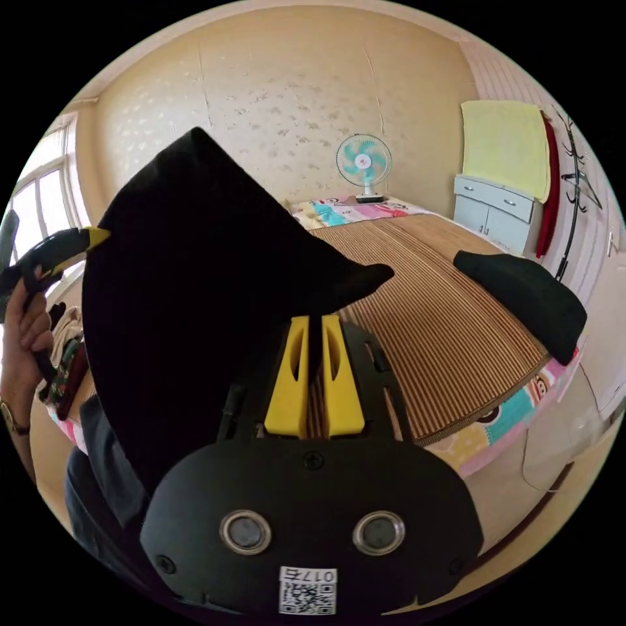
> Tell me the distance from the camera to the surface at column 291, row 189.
1.187m.
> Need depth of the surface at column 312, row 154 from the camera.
1.045m.
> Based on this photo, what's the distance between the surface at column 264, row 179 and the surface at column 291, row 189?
0.224m.
